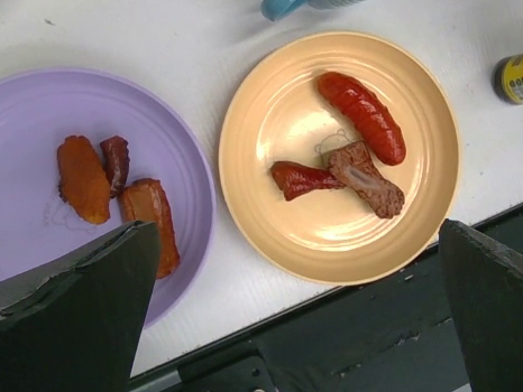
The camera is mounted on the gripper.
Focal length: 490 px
Which side of centre would the red sausage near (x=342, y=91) appear on in a copy of this photo wrongly mirrored left-to-right once, right or left?
A: right B: left

B

Sharing only one half of the picture, right or left, which half would mostly leave out the red sausage?
A: right B: left

B

